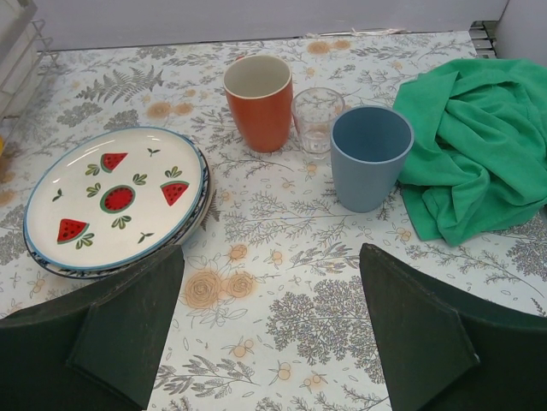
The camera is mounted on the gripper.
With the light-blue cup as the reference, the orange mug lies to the left in the picture.
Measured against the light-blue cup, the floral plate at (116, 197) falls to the left in the image.
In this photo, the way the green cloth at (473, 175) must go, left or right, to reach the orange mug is left.
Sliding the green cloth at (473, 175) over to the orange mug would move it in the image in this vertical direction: up.
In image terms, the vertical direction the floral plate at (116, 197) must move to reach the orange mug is up.
